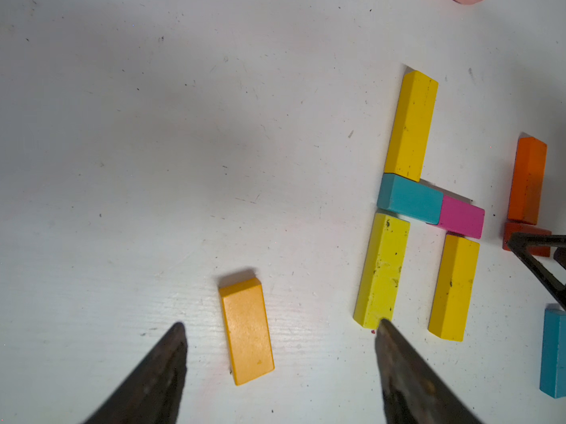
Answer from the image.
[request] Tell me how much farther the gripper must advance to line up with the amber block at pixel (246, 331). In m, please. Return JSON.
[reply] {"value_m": 0.058}
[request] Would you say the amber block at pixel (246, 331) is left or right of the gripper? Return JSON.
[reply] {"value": "left"}
